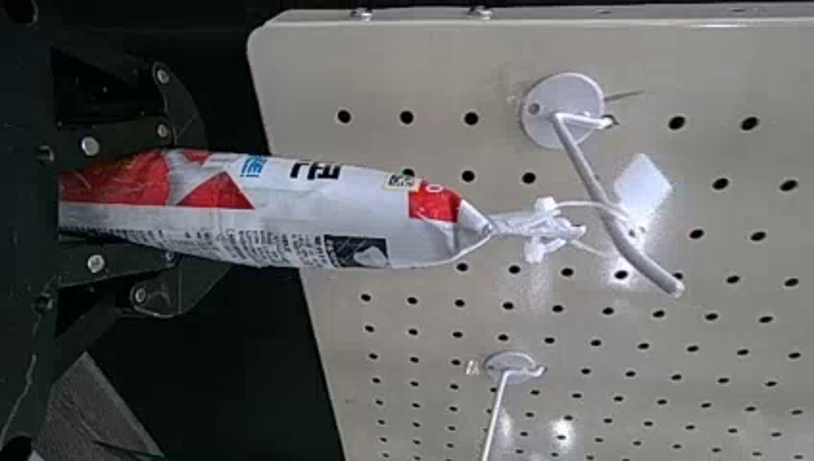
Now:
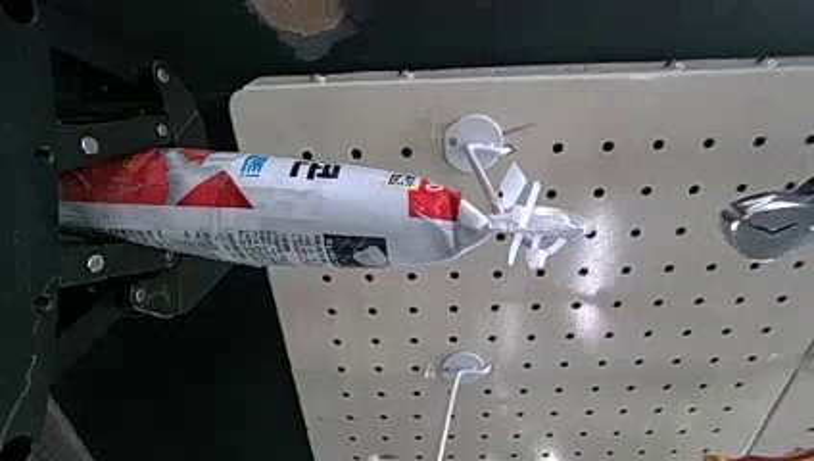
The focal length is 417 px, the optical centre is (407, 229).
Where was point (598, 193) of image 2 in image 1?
[719, 184]
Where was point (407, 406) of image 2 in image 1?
[443, 397]
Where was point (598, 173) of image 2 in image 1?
[728, 159]
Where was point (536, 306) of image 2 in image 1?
[608, 310]
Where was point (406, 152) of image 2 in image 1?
[470, 119]
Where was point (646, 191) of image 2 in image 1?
[787, 185]
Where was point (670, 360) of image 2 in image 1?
[764, 382]
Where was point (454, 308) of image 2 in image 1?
[508, 304]
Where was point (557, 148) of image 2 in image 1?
[676, 123]
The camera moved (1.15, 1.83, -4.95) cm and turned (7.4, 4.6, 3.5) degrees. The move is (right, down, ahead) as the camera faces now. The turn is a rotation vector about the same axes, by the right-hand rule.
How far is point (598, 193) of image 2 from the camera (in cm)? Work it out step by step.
In image 1: (719, 184)
Lens distortion: small
Corrected for the turn = (719, 184) rotated by (-7.4, -4.6, -3.5) degrees = (666, 222)
Disparity in x = 666 - 598 = 68 px
Pixels from centre = 666 - 407 = 259 px
Depth = (focal length * move right - pixels from centre * move ahead) / disparity = (417 * 1.15 - 259 * (-4.95)) / 68 = (479.55 - (-1282.05)) / 68 = 1761.6 / 68 = 25.9 cm
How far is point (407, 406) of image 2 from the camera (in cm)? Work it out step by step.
In image 1: (443, 397)
Lens distortion: small
Corrected for the turn = (443, 397) rotated by (-7.4, -4.6, -3.5) degrees = (423, 461)
Disparity in y = 461 - 406 = 55 px
Pixels from centre = 461 - 229 = 232 px
Depth = (focal length * move down - pixels from centre * move ahead) / disparity = (417 * 1.83 - 232 * (-4.95)) / 55 = (763.11 - (-1148.4)) / 55 = 1911.51 / 55 = 34.8 cm
